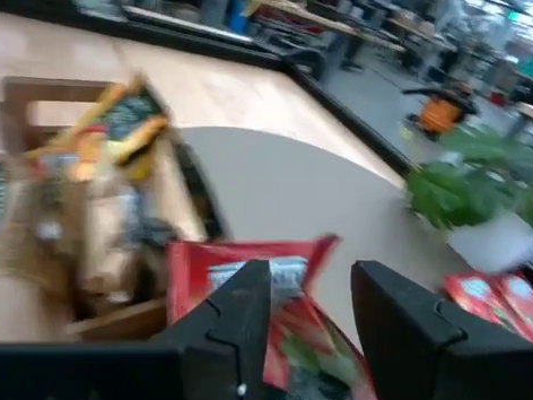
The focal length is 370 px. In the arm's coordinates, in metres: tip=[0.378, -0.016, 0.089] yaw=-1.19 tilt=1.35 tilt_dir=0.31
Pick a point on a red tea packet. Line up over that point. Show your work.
Red tea packet: at (291, 318)
Where the gripper would land: (298, 291)
Error right in the picture ≈ 0.002 m
Error up in the picture ≈ 0.000 m
Picture right, in the arm's axes = (cos(yaw), sin(yaw)) = (cos(-1.19), sin(-1.19)) = (0.372, -0.928)
Picture up, in the arm's axes = (-sin(yaw), cos(yaw)) = (0.928, 0.372)
Move = error right * picture right + error up * picture up = 0.002 * (0.372, -0.928) + 0.000 * (0.928, 0.372) = (0.001, -0.002) m
Goal = tip + move = (0.378, -0.016) + (0.001, -0.002) = (0.379, -0.018) m
Distance to move = sqrt(0.001^2 + (-0.002)^2) = 0.002 m
Already lined up (within 0.02 m)? 0.002 < 0.02, so yes
